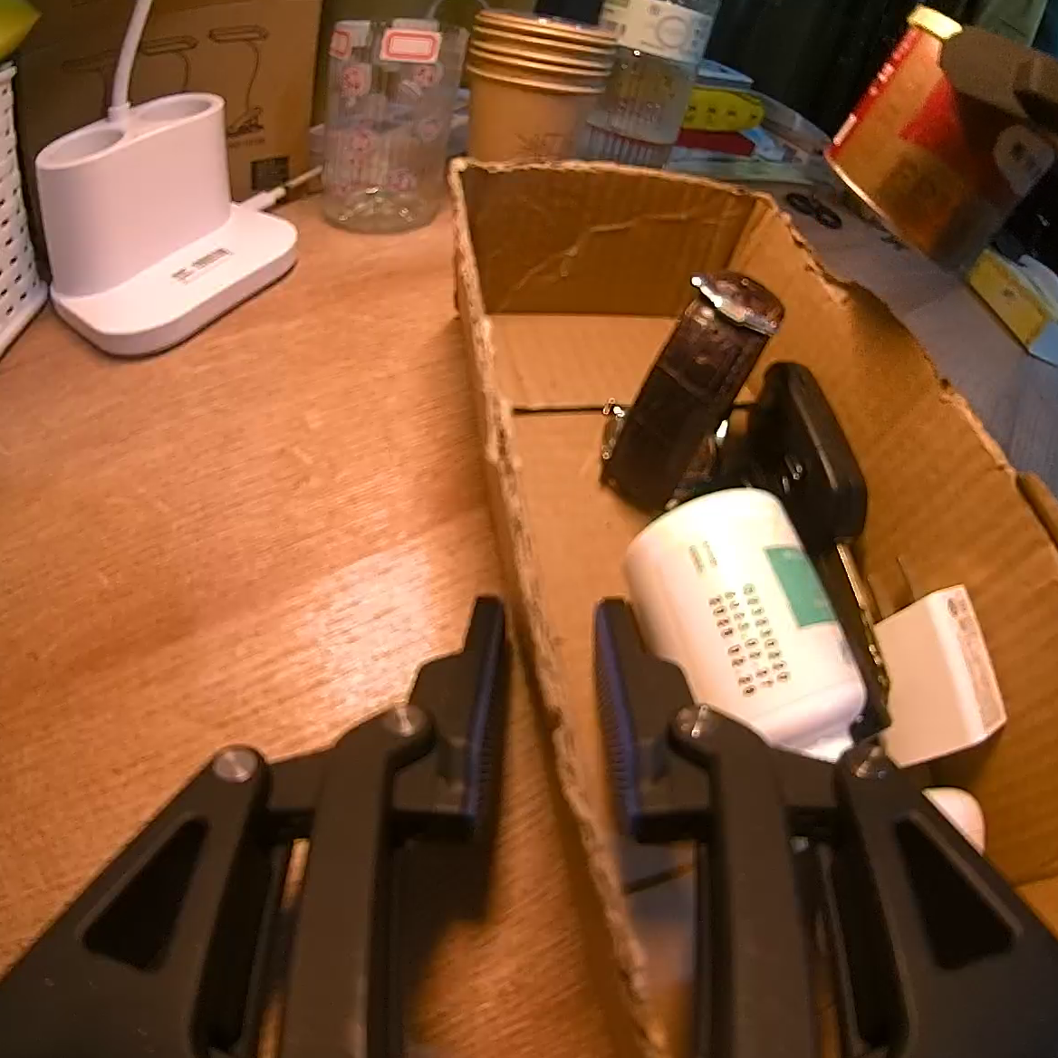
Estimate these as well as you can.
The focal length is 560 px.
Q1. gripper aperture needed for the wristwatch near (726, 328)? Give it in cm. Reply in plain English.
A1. The width across the wristwatch near (726, 328) works out to 2.3 cm.

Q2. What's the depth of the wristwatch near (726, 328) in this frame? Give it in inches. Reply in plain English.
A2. From the lens, the wristwatch near (726, 328) is about 5.1 in away.

